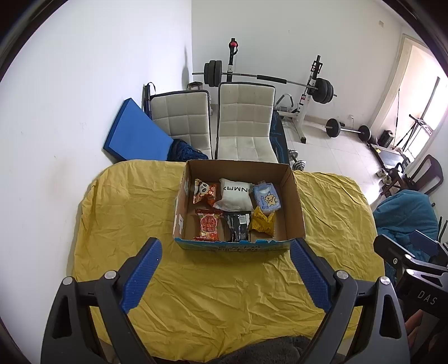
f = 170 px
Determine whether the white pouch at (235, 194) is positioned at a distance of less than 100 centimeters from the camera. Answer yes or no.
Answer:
Yes
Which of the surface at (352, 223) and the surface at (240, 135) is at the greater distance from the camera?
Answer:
surface at (240, 135)
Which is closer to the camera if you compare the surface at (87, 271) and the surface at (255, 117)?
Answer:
surface at (87, 271)
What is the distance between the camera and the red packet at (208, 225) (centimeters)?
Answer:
48.1
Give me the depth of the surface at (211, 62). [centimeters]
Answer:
140.2
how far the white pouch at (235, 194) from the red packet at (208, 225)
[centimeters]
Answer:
12.1
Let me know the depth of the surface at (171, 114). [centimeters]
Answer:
95.0
